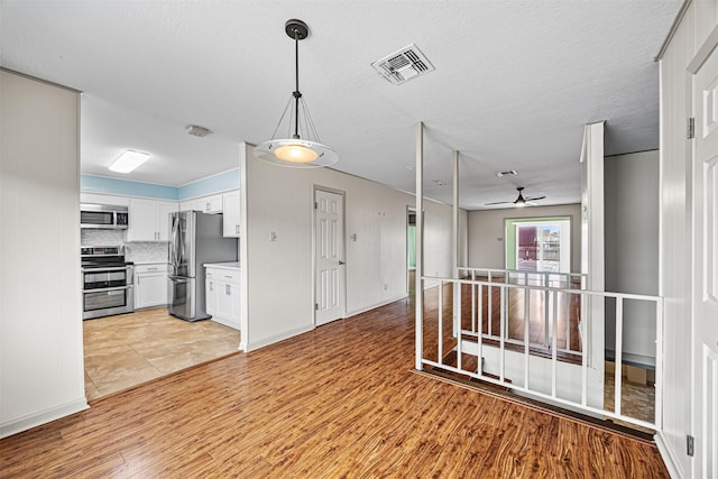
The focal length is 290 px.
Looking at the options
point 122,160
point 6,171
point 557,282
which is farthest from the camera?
point 557,282

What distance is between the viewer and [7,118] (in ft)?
6.18

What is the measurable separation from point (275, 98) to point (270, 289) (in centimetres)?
215

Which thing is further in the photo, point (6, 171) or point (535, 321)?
point (535, 321)

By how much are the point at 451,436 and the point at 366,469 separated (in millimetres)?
613

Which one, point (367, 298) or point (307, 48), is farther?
point (367, 298)

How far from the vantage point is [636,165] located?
11.4ft

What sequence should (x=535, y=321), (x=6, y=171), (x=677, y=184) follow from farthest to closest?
(x=535, y=321) → (x=6, y=171) → (x=677, y=184)

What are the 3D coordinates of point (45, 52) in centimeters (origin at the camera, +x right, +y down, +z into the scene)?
(-188, -112, 174)

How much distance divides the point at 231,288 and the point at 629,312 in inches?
199

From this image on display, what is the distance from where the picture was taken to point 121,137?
10.3 ft

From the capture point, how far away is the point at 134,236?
5.19m

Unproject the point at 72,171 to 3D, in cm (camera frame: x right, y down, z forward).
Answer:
(-211, -50, 214)

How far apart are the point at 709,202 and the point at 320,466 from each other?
7.24 feet

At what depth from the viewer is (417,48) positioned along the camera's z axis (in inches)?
67.6

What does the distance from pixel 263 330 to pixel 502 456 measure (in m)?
2.62

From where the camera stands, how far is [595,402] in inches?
105

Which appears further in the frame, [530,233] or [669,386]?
[530,233]

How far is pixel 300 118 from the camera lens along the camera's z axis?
2703 millimetres

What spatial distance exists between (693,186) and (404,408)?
2.08 m

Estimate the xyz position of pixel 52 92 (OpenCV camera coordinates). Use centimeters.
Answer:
(-218, -105, 207)

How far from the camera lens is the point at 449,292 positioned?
7.20 metres

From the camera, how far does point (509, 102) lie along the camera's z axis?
2404 millimetres
